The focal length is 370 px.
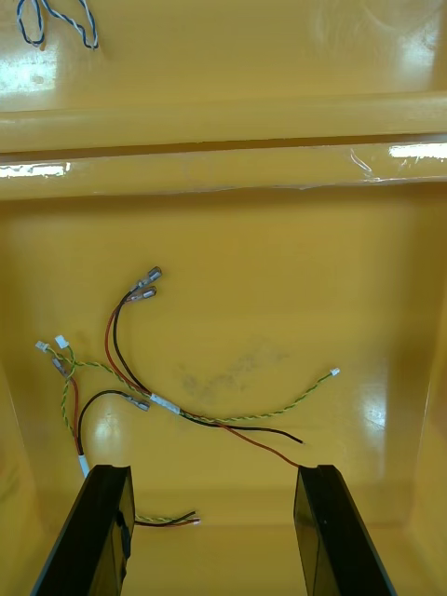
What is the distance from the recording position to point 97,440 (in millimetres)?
273

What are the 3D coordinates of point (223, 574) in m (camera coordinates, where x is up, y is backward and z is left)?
(-0.205, -0.269, -0.006)

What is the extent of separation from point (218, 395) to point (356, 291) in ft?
0.384

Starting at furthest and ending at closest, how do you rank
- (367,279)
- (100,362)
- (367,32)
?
(100,362) > (367,279) > (367,32)

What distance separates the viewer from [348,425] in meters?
0.266

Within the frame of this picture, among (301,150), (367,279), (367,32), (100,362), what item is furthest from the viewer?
(100,362)

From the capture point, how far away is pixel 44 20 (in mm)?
188

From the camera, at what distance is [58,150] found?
151mm

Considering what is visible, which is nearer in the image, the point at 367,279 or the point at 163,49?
the point at 163,49

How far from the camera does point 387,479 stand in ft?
0.925

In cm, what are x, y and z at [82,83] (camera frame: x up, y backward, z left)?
(11.6, -19.8, 7.2)

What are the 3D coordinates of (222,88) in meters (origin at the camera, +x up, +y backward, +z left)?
(0.113, -0.198, -0.003)

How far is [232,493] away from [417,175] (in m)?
0.256

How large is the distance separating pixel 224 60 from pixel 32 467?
0.311 m

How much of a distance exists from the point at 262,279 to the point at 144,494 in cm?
19.5

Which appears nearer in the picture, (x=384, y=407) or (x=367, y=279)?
(x=367, y=279)

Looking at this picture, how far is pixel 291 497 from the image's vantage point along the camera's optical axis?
0.948 ft

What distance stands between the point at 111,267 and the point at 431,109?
0.183 meters

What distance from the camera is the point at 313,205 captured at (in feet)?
0.713

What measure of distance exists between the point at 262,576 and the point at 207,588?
0.041 meters

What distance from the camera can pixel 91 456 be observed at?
277 mm

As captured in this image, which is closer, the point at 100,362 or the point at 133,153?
the point at 133,153

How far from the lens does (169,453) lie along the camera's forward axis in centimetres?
27.6
